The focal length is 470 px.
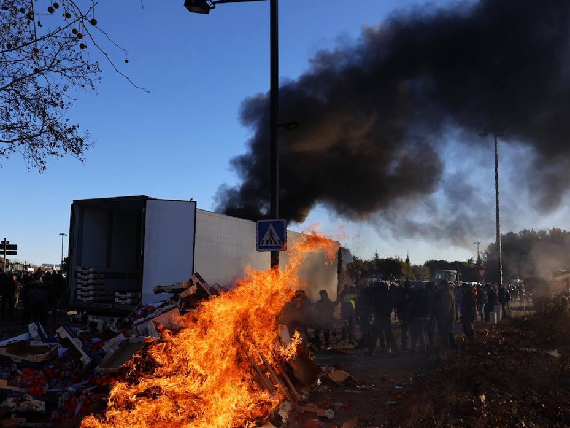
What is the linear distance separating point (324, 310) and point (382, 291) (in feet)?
5.50

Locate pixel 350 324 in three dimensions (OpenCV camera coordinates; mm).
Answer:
(1929, 3248, 13755)

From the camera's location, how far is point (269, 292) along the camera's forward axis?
7.68 metres

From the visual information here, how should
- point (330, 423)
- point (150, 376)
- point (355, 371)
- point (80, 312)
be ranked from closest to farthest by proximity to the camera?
point (150, 376), point (330, 423), point (355, 371), point (80, 312)

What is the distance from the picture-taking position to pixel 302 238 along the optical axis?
53.5 feet

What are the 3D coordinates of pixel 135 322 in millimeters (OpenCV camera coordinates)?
(-2232, 1616, 7039)

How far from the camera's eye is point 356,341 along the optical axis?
13807 mm

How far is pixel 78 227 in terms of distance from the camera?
11408 mm

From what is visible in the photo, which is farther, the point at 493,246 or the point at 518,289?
the point at 493,246

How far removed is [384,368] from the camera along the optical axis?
9852mm

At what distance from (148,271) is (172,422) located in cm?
574

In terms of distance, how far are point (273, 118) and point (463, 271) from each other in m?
58.2

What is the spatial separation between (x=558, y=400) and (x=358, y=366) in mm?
4097

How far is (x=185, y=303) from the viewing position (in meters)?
7.25

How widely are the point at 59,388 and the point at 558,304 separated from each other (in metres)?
16.3

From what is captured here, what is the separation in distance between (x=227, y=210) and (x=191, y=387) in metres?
15.5

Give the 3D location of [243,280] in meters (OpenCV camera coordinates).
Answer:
(-0.72, 1.16, 8.21)

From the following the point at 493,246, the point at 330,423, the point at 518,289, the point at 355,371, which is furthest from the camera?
the point at 493,246

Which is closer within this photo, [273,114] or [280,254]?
[273,114]

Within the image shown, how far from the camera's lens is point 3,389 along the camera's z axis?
5442 millimetres

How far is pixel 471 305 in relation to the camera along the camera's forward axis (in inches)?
501

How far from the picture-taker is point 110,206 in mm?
11579

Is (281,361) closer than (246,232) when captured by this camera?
Yes
